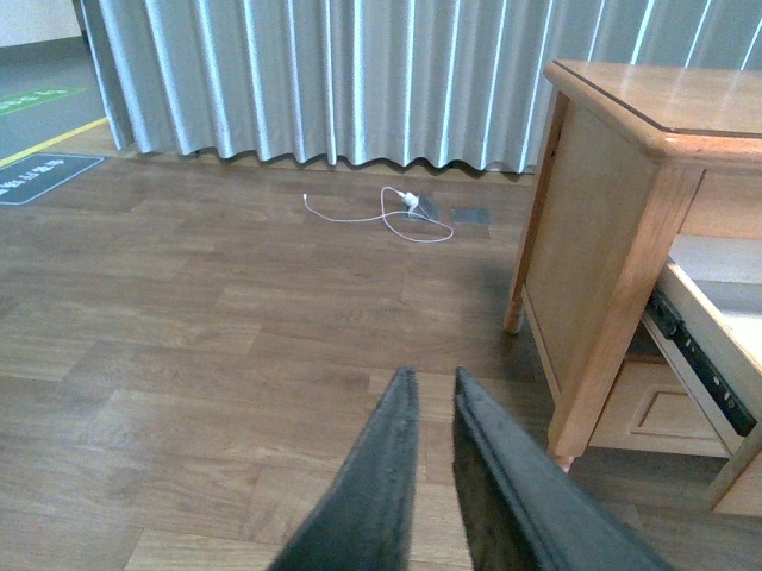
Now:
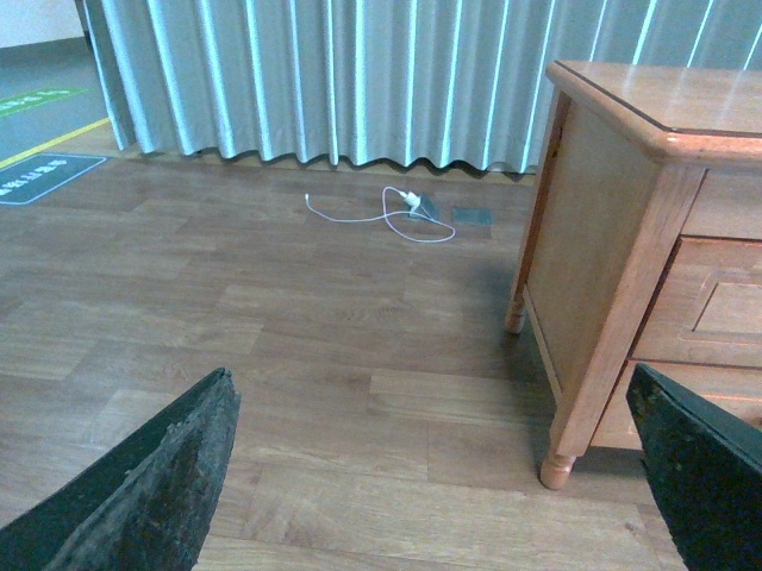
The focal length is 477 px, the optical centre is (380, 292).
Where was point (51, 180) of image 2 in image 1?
[48, 180]
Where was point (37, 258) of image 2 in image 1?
[34, 259]
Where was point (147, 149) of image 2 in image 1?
[144, 149]
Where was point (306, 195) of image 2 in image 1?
[304, 195]
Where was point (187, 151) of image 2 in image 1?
[185, 151]
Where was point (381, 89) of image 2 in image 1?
[379, 89]
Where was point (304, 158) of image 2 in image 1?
[302, 158]
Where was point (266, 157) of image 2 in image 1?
[264, 157]
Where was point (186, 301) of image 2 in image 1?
[184, 301]
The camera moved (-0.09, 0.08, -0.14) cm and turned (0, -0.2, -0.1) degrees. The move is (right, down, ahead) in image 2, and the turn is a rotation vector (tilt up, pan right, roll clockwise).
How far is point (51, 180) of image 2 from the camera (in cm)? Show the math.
Same point in image 1: (48, 180)
Lens distortion: small
Corrected for the turn = (48, 180) rotated by (0, 0.2, 0.1) degrees = (51, 180)
Parallax in x = 51 − 51 = 0 px, too small to triangulate
Depth ≈ 158.2 cm
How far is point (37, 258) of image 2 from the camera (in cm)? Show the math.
Same point in image 1: (34, 259)
Lens distortion: small
Corrected for the turn = (34, 259) rotated by (0, 0.2, 0.1) degrees = (37, 258)
Parallax in x = 37 − 37 = 0 px, too small to triangulate
Depth ≈ 116.6 cm
